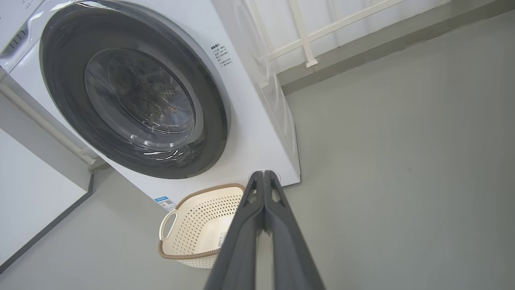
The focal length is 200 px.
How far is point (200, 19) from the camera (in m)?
0.362
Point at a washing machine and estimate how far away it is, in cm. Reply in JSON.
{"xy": [147, 71], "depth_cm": 47.7}
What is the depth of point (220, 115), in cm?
43.7
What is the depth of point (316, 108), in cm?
92.7
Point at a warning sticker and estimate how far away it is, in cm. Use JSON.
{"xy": [219, 49], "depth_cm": 39.3}
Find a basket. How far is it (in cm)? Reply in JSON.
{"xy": [190, 245], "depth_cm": 63.1}
